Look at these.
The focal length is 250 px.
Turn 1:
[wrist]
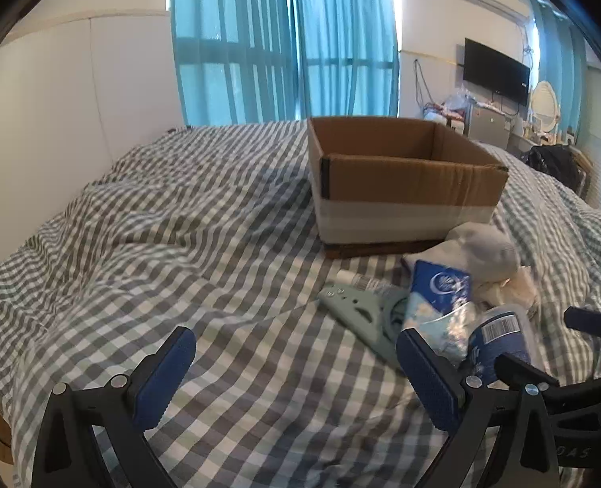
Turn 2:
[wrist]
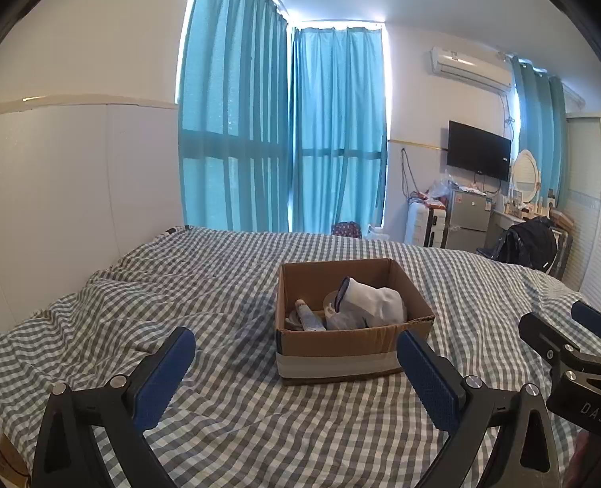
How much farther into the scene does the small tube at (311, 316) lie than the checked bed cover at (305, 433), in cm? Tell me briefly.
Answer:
Around 17.6 centimeters, I think.
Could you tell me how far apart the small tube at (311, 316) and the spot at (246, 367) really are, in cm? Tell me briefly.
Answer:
About 13.7 centimeters apart.
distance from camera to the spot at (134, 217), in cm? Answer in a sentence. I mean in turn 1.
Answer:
I'd say 28.3 centimeters.
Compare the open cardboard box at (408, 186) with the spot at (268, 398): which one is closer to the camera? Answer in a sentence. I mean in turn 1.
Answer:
The spot at (268, 398) is in front.
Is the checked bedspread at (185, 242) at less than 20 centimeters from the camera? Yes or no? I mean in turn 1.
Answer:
no
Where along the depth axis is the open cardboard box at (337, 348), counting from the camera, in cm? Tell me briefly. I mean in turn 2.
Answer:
About 27.9 centimeters from the camera.
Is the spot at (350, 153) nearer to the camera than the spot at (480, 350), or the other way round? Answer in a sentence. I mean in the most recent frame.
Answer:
It looks like the spot at (480, 350) is nearer.
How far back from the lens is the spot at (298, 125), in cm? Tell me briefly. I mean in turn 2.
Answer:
Roughly 217.9 centimeters from the viewpoint.
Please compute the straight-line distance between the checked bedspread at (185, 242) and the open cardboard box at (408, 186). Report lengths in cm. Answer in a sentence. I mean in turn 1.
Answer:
I'd say 25.0 centimeters.
